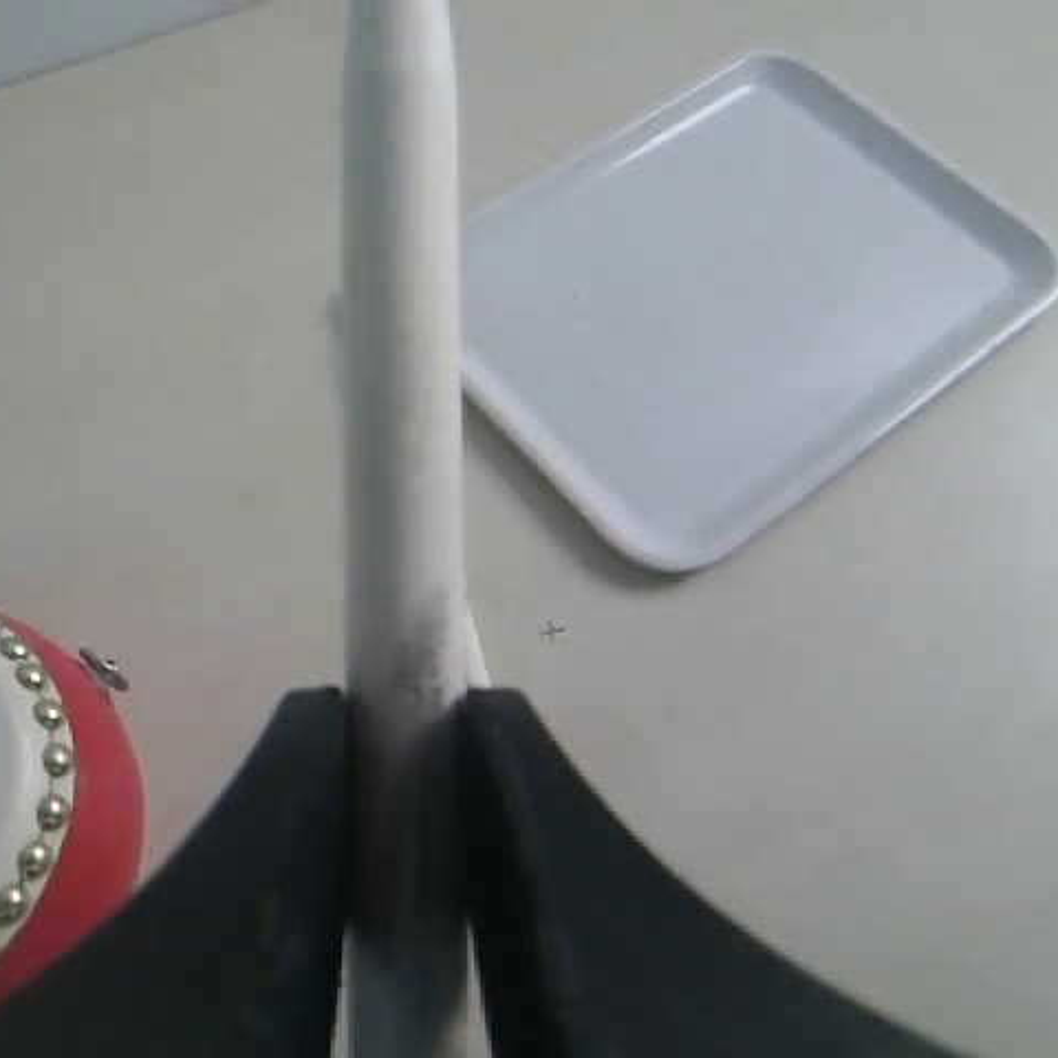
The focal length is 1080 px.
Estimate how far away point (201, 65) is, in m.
0.568
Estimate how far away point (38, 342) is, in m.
0.480
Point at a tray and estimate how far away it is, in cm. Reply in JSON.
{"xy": [728, 296], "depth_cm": 49.2}
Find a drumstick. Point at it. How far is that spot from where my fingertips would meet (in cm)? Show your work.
Where the fingertips would meet: at (407, 768), depth ~ 12.0 cm
Drumstick: at (408, 660), depth ~ 10.8 cm
Forward = object depth - fingertip depth = 10.8 - 12.0 = -1.2 cm
Right of the fingertips ~ 0.0 cm
Down from the fingertips ~ -1.4 cm
Distance = sqrt(forward**2 + right**2 + down**2) = sqrt((-1.2)**2 + 0.0**2 + (-1.4)**2) = 1.8 cm
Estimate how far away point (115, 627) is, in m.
0.414
